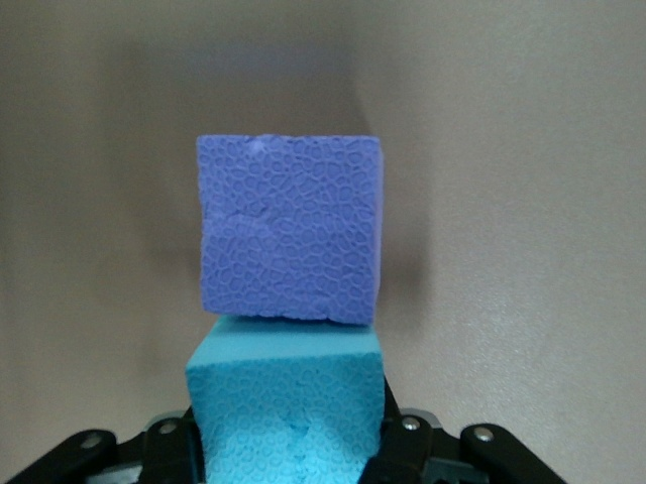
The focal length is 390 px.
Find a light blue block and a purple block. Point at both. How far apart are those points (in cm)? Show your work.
Light blue block: at (288, 404), depth ≈ 11.9 cm
Purple block: at (291, 232), depth ≈ 11.5 cm
Offset in the image plane ≈ 5.2 cm
Depth offset = 11.9 − 11.5 = 0.4 cm
Total distance = √(offset in the image plane² + depth offset²) = √(5.2² + 0.4²) = 5.2 cm
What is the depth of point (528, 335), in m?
0.17
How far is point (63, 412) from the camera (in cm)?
21.4
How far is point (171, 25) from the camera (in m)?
0.18
